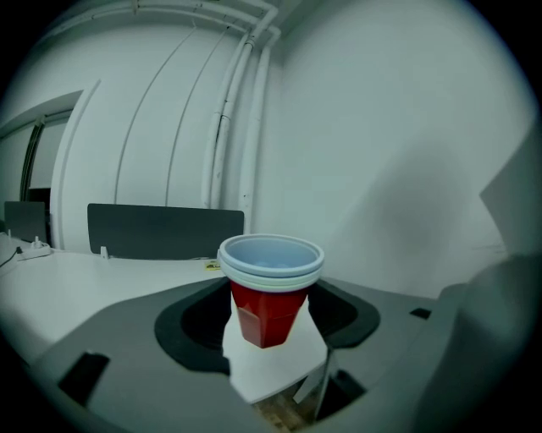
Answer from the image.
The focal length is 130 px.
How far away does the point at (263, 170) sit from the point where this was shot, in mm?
The point at (263, 170) is at a depth of 842 mm.
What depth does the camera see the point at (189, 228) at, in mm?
Relative to the camera, the point at (189, 228) sits at a depth of 521 mm.
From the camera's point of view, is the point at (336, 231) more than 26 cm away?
Yes.
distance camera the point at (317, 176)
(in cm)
Along the camera's viewing axis, the point at (317, 176) is 60.3 cm out.
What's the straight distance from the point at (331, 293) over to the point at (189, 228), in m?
From the point at (331, 293) to the point at (189, 228) it is 0.613 m.
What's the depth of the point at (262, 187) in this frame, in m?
Relative to the camera, the point at (262, 187) sits at a depth of 0.844 m.
